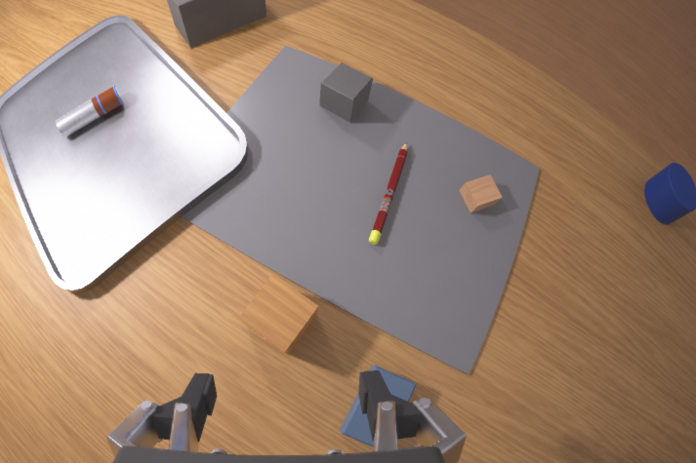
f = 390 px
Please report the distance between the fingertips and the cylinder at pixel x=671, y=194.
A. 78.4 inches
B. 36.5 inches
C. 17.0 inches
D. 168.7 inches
C.
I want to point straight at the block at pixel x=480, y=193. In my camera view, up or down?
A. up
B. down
A.
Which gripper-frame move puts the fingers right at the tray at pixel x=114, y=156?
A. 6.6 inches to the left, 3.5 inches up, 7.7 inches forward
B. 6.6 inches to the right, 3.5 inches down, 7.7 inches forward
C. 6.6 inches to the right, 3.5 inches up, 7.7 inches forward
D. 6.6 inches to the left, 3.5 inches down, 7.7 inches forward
A.
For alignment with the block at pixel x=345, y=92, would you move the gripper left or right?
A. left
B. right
B.
